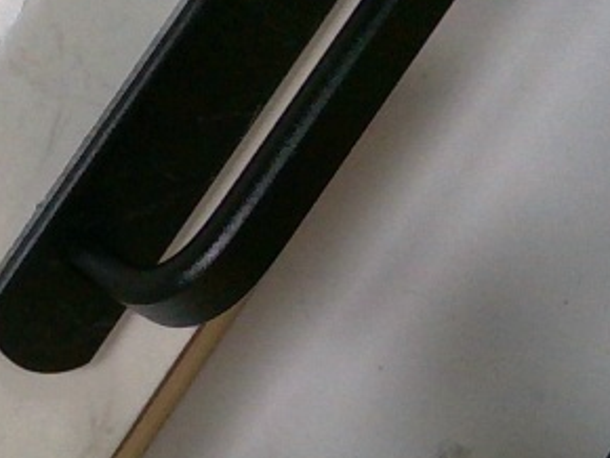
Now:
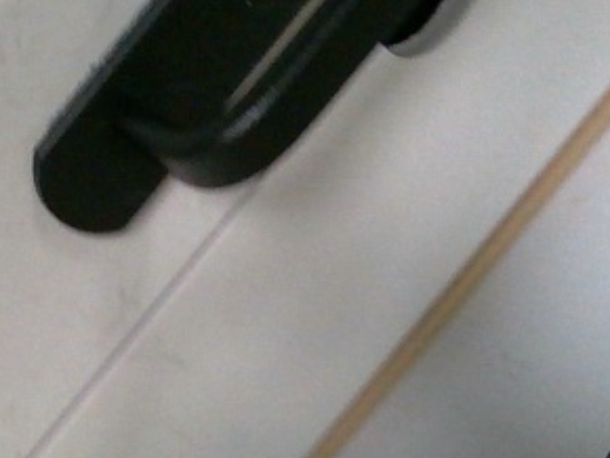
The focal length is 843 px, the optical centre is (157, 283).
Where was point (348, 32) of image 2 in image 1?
moved
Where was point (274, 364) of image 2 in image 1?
hidden
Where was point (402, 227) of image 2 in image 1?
hidden
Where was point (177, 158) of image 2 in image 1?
moved
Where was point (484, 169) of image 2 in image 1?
hidden
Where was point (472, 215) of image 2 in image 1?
hidden
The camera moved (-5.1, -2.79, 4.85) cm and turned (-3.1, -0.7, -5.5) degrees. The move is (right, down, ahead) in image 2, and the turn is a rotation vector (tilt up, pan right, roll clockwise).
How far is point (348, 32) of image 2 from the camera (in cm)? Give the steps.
Match in image 1: it moved, so can't triangulate
Estimated depth ≈ 14.0 cm
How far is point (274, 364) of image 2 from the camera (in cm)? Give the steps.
Match in image 1: hidden, so can't triangulate
Estimated depth ≈ 23.0 cm
